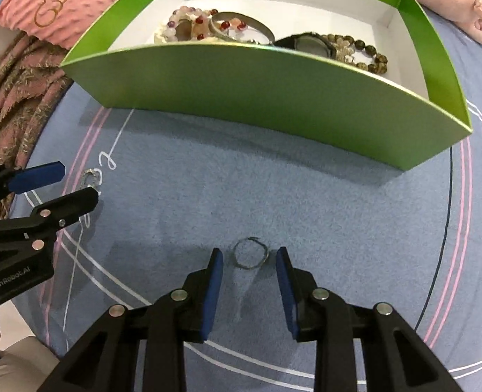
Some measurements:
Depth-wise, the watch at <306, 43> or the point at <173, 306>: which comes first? The point at <173, 306>
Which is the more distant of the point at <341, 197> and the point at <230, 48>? The point at <341, 197>
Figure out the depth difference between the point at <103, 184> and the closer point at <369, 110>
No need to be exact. Roughly 6 cm
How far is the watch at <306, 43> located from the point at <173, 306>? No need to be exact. Roughly 19 cm
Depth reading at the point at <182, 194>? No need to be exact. Roughly 14 cm
